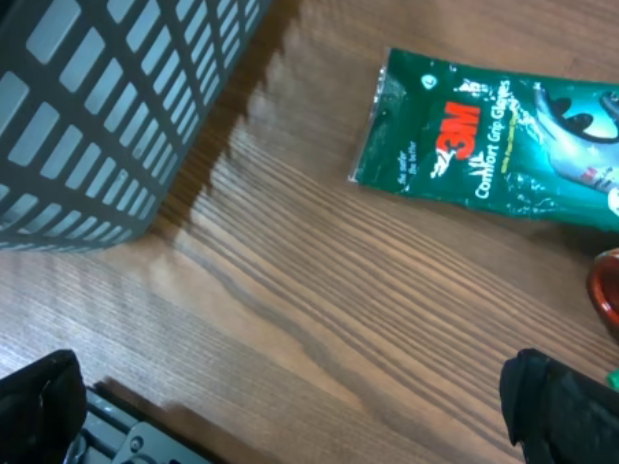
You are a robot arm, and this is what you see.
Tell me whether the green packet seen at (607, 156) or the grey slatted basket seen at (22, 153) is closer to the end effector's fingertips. the grey slatted basket
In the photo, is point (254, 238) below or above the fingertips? above
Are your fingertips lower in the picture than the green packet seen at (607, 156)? yes
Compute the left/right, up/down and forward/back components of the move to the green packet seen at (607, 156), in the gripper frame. right by 238 mm, down by 35 mm, forward by 257 mm
